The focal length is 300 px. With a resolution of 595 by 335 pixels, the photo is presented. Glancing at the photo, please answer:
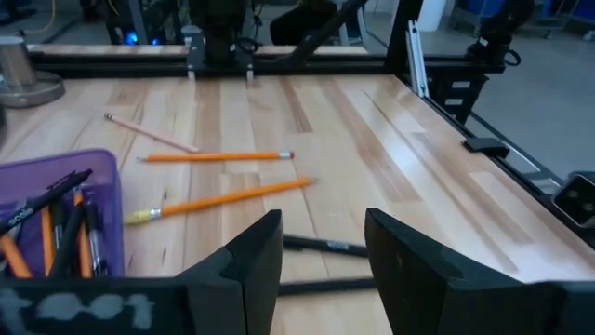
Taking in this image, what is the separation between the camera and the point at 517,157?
2086mm

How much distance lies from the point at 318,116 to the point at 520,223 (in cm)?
30.2

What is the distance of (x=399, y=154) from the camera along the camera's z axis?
418 millimetres

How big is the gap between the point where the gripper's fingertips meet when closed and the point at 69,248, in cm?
24.2

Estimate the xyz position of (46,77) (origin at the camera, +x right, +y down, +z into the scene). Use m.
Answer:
(-0.402, -0.148, 0.475)

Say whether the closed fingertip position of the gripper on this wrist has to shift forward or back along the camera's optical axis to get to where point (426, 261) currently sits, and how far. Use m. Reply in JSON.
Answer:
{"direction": "back", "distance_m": 0.043}

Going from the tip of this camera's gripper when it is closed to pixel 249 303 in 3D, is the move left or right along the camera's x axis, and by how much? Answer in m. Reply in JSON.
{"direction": "left", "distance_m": 0.020}

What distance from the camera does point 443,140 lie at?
18.06 inches

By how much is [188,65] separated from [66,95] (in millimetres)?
200

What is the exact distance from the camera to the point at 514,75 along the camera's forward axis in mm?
3425

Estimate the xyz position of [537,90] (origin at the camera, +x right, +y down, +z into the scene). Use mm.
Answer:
(2487, -832, 3110)

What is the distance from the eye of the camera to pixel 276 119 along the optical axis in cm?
46.8

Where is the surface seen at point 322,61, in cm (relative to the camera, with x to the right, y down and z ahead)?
(4.8, -23.1, 64.0)

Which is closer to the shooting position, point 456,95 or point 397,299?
point 397,299

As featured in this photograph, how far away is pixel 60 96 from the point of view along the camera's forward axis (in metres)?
0.472

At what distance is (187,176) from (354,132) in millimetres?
246

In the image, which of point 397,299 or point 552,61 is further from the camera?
point 552,61

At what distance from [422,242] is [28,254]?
1.053ft

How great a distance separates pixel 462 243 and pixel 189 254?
0.871ft

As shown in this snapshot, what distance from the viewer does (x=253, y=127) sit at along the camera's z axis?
0.448 meters

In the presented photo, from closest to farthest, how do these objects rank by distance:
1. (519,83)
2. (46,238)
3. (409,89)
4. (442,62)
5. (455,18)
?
(46,238)
(409,89)
(442,62)
(519,83)
(455,18)

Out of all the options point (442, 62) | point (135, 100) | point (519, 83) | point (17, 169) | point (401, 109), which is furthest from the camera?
point (519, 83)

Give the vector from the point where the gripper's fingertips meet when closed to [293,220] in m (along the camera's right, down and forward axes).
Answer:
(-0.016, 0.032, 0.201)

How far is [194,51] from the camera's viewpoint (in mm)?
604

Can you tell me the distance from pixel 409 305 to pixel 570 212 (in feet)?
1.206

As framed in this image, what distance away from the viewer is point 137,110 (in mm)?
462
